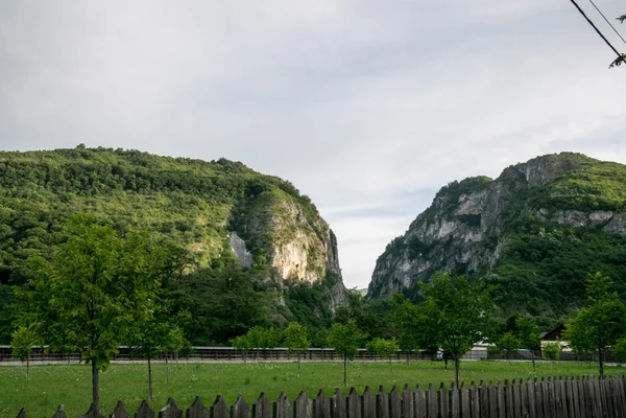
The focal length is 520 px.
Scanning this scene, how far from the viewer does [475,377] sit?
35062mm

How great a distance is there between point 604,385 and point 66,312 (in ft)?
38.1

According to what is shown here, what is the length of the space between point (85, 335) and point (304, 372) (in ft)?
90.3

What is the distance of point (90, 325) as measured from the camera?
41.3 feet

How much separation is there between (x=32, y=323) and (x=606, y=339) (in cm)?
2875

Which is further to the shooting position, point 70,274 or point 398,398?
point 70,274

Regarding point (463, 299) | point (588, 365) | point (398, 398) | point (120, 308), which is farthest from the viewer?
point (588, 365)

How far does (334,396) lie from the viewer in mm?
5348

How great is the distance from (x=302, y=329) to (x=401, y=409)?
40.7m

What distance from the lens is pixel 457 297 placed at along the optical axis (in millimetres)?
22719

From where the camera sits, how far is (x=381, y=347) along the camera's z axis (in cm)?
5109

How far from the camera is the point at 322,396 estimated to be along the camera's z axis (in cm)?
526

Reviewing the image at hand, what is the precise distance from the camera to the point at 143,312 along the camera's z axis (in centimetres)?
1308

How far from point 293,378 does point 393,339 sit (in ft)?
91.6

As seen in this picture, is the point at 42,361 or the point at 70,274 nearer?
the point at 70,274

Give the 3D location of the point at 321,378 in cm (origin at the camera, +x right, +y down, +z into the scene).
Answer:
(54, 1029, 3147)

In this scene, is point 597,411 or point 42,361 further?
point 42,361

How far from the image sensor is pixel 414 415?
6.15m

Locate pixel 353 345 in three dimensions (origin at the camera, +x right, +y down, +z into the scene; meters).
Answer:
(2.63, 8.91, 33.94)

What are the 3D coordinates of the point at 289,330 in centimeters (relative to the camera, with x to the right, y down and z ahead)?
(-203, 1049, 4475)

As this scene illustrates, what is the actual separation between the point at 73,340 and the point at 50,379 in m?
17.5

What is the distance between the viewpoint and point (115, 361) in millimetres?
45594

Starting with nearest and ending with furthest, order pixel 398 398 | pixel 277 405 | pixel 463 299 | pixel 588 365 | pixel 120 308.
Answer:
pixel 277 405 → pixel 398 398 → pixel 120 308 → pixel 463 299 → pixel 588 365
